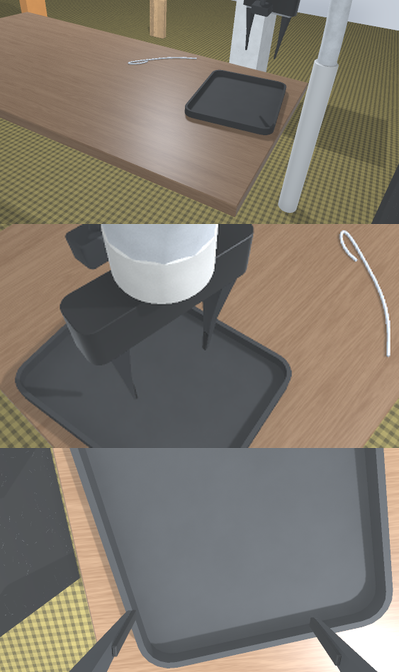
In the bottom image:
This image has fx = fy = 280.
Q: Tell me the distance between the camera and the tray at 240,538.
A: 10.5 inches
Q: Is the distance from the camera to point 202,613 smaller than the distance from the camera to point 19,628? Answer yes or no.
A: Yes
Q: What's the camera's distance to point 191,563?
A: 10.8 inches
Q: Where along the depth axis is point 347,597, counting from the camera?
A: 11.0 inches
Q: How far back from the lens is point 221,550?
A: 10.6 inches
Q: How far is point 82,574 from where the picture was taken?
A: 11.1 inches
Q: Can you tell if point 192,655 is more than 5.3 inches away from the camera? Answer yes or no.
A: Yes
